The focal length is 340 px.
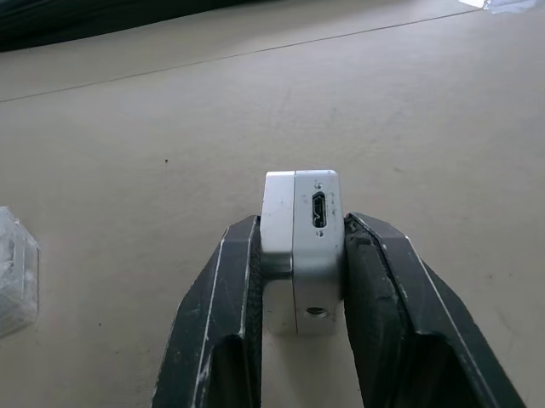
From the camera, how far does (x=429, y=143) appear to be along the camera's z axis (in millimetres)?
173

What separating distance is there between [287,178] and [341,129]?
103mm

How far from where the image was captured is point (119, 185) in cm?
16.7

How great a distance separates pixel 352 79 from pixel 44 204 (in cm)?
20.3

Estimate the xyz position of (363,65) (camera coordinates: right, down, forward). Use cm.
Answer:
(7.2, -10.5, 25.2)

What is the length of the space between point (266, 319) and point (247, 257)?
3.2 centimetres

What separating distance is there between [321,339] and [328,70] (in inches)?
8.21

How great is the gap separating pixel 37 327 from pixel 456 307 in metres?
0.127

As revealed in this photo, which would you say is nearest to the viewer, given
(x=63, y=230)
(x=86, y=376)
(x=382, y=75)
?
(x=86, y=376)

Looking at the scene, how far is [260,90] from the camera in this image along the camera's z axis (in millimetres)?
232

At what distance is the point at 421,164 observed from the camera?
0.526ft

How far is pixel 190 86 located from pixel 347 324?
0.710 feet

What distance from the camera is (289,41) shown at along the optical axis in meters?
0.296

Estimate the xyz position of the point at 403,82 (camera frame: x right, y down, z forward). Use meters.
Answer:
(0.091, -0.082, 0.226)

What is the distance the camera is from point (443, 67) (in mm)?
240

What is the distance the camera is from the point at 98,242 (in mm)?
139

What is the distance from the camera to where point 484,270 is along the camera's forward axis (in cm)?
11.6

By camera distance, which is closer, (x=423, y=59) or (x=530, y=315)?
(x=530, y=315)

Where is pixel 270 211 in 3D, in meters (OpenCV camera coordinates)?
(0.001, 0.002, 0.091)

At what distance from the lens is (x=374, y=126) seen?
189mm

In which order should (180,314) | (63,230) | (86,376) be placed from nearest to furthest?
(180,314) → (86,376) → (63,230)

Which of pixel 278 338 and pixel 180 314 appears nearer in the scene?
pixel 180 314

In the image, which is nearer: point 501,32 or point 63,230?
point 63,230
